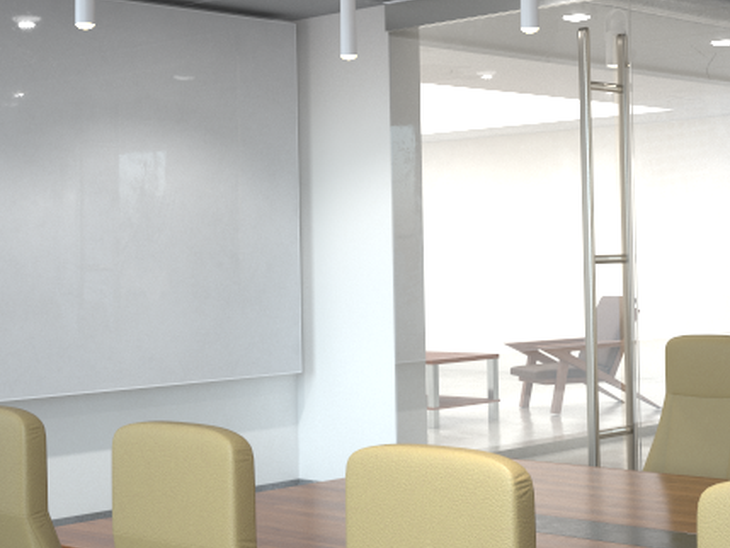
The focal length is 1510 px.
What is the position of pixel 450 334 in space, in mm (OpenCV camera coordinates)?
(557, 392, 9851)

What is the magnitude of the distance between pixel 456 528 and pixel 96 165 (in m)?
7.06

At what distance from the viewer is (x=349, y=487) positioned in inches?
118

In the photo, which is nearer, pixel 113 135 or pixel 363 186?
pixel 113 135

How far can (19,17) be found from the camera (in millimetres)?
9120

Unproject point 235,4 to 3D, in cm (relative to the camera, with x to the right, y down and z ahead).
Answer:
(-87, -182, 1019)

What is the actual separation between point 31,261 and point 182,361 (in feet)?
4.28

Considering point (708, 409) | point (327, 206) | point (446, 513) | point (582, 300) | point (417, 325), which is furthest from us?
point (327, 206)

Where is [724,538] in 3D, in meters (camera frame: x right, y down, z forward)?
(0.57, 0.42, 2.38)

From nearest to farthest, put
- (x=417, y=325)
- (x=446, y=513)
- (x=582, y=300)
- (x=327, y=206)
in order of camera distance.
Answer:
1. (x=446, y=513)
2. (x=582, y=300)
3. (x=417, y=325)
4. (x=327, y=206)

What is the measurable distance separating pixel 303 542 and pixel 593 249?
4449 millimetres

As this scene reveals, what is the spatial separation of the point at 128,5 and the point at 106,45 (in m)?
0.32

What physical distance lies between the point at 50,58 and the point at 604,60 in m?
3.37

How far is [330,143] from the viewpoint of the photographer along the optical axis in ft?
35.0

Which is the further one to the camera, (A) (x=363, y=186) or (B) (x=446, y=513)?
(A) (x=363, y=186)

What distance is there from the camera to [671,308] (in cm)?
862

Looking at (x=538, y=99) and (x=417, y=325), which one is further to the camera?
(x=417, y=325)

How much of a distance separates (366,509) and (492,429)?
6.73m

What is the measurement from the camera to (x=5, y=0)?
29.7ft

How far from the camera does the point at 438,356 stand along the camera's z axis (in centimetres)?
993

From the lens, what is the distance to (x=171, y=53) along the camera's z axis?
9910mm

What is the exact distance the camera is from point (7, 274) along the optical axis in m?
9.06

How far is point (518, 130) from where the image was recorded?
9.40 metres
